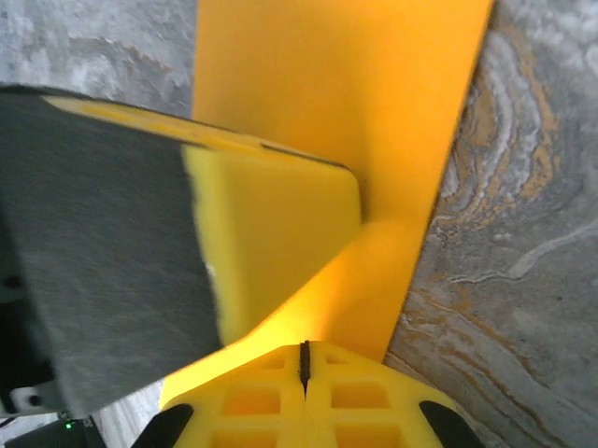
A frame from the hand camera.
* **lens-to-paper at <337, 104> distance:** 8.7 cm
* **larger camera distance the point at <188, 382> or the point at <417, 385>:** the point at <188, 382>
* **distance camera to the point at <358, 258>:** 8.8 cm
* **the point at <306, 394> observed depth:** 6.6 cm
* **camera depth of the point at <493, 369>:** 6.9 cm
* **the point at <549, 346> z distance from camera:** 6.1 cm
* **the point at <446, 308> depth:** 7.4 cm
